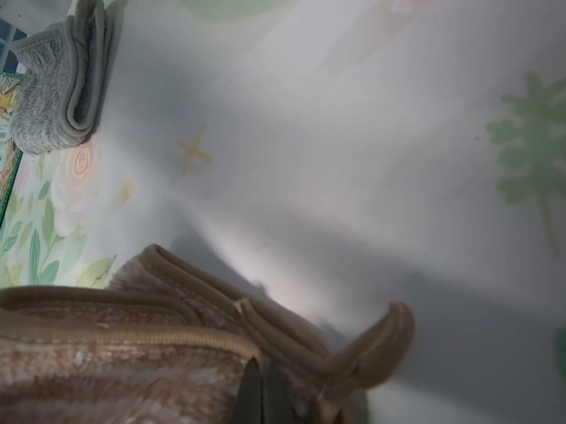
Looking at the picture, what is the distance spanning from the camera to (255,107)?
130 mm

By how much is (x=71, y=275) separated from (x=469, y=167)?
24.8 centimetres

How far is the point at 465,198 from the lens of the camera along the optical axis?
87 mm

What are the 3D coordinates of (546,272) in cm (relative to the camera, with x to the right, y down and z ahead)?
(6.7, 1.5, 7.6)

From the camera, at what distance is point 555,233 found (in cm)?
7.7

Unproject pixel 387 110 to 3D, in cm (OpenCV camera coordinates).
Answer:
(3.7, -3.4, 10.2)

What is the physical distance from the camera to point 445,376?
8.1 centimetres

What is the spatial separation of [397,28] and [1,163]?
1.526ft

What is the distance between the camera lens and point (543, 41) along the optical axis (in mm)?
86

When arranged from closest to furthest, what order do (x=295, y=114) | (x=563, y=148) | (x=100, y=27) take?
(x=563, y=148) < (x=295, y=114) < (x=100, y=27)

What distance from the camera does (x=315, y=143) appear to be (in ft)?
0.368

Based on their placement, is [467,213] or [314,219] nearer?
[467,213]

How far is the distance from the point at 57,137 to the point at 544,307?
29.2cm

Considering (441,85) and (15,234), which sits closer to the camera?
(441,85)

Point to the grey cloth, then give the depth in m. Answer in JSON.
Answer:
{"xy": [57, 77], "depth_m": 0.216}

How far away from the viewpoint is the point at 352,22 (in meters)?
0.115

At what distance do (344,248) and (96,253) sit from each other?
6.86 inches

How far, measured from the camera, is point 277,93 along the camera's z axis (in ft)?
0.412
